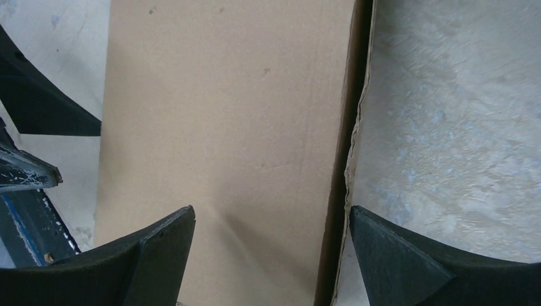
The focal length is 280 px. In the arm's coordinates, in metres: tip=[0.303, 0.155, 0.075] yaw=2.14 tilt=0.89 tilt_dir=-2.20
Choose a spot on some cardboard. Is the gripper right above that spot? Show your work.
Cardboard: pixel (229, 102)
Spot straight below the gripper: (273, 205)
Offset right in the image ≈ -0.027 m
Offset up in the image ≈ 0.058 m
Image right, in the arm's axes = (cos(yaw), sin(yaw)) = (cos(2.14), sin(2.14)) = (-0.539, 0.842)
Image up, in the arm's axes = (-sin(yaw), cos(yaw)) = (-0.842, -0.539)
Move = offset right × image right + offset up × image up = -0.027 × (-0.539, 0.842) + 0.058 × (-0.842, -0.539) = (-0.034, -0.054) m
New position = tip + move = (0.303, 0.155) + (-0.034, -0.054) = (0.269, 0.101) m
Length of the move = √((-0.034)² + (-0.054)²) = 0.064 m
Lined up (within 0.02 m)? 0.064 ≥ 0.02, so no
